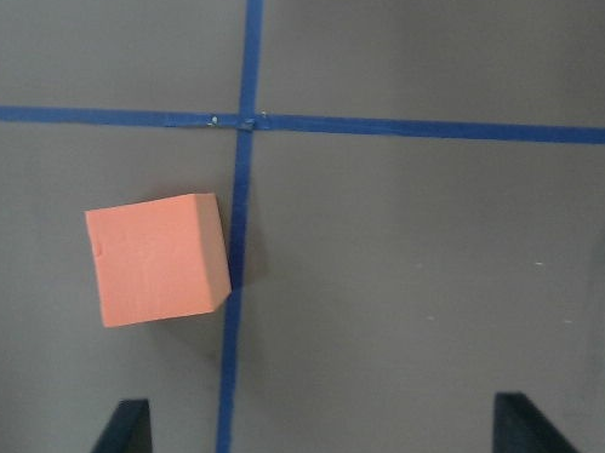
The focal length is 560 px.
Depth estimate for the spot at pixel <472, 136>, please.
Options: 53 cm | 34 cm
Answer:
34 cm
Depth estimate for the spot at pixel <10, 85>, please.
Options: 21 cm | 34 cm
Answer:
34 cm
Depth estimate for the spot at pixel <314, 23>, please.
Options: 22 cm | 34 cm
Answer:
34 cm
